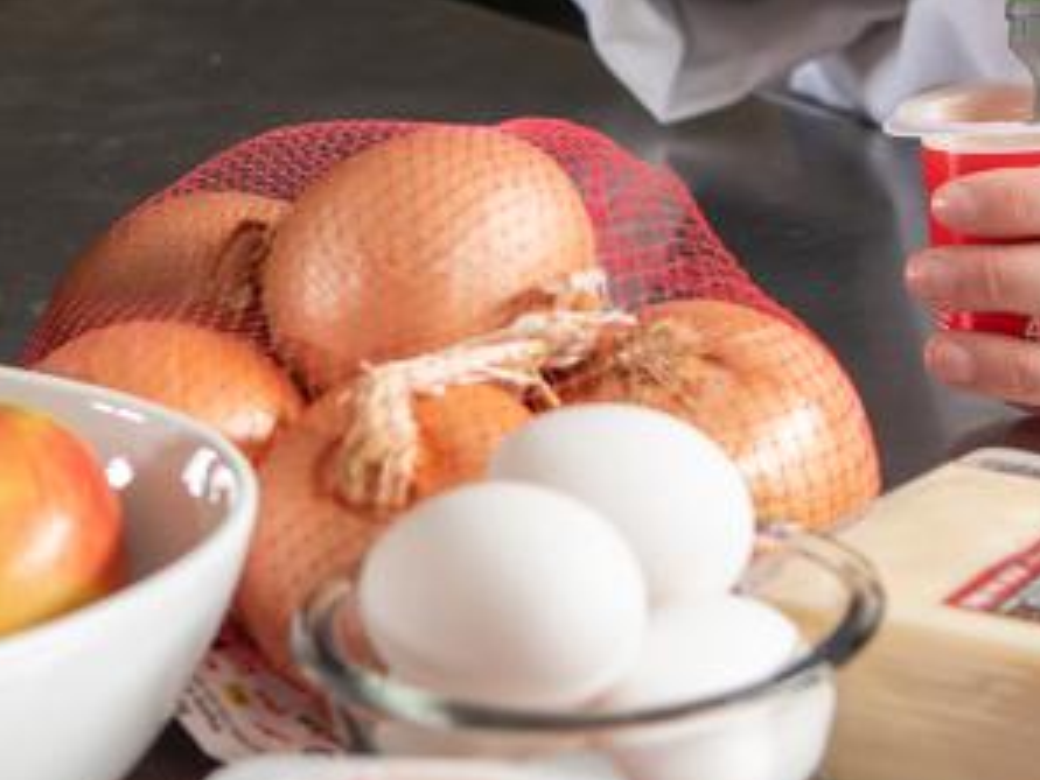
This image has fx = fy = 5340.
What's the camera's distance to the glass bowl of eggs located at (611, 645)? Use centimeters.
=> The glass bowl of eggs located at (611, 645) sits about 95.5 centimeters away.
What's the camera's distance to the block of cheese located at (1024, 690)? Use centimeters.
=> The block of cheese located at (1024, 690) sits about 100.8 centimeters away.
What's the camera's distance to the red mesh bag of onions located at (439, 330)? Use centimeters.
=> The red mesh bag of onions located at (439, 330) sits about 111.3 centimeters away.
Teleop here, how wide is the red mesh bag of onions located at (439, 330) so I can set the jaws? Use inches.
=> Probably around 6.5 inches.
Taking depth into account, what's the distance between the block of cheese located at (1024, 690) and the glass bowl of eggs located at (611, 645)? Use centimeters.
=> 9.7 centimeters
